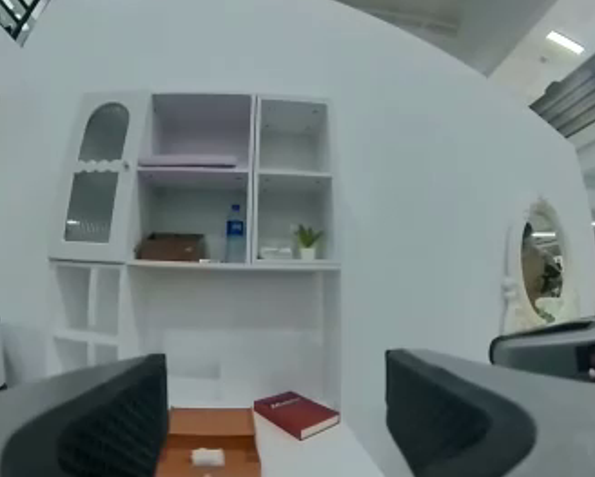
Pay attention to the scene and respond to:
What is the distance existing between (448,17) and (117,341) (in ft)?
17.52

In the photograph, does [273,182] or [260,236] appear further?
[260,236]

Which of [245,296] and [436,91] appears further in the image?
[436,91]

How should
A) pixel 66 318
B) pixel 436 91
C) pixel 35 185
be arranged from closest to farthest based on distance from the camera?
pixel 66 318
pixel 35 185
pixel 436 91

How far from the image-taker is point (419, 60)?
1433 mm

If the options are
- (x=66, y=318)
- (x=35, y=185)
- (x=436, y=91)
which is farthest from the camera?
(x=436, y=91)

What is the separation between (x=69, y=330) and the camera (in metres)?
0.74

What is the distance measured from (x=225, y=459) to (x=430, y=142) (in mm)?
1557

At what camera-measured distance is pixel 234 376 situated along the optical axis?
98.3 cm

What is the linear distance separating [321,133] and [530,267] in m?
1.29

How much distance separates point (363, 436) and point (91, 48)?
2610 mm

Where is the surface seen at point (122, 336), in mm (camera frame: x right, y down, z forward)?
(-555, 320, 755)

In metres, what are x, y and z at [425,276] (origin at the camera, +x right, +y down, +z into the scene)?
(0.576, 0.174, 1.175)

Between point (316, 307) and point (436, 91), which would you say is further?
point (436, 91)

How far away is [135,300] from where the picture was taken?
0.86 m

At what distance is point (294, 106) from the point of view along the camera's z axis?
1.01m

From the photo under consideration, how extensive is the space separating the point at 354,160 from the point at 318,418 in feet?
3.45

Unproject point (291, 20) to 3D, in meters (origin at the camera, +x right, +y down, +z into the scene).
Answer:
(-0.024, -1.320, 1.382)

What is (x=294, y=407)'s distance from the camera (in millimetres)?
865

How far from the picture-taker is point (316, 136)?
1183 millimetres

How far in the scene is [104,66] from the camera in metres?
1.21

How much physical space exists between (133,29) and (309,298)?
1.90 meters

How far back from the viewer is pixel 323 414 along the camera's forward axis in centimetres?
81.2
